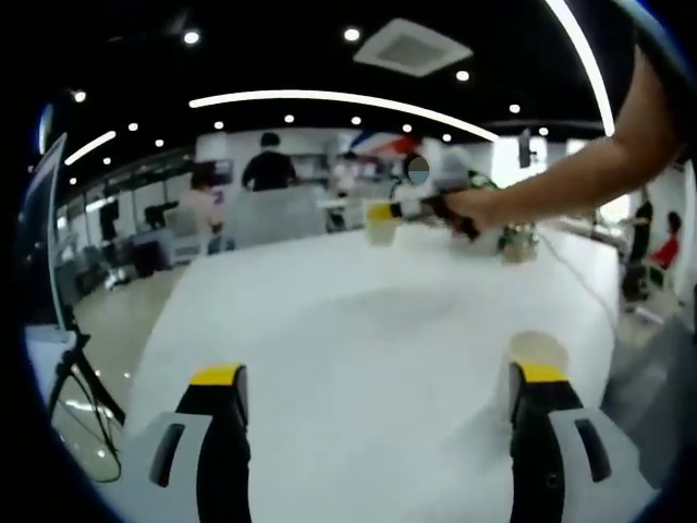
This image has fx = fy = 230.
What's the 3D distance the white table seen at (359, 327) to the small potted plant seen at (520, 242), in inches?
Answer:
Somewhere around 26.1 inches.
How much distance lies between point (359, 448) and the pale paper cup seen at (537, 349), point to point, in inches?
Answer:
approx 8.4 inches
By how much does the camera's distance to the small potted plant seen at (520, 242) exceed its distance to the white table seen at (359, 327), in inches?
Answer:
By about 11.7 inches.
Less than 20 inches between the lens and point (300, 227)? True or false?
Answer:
False.
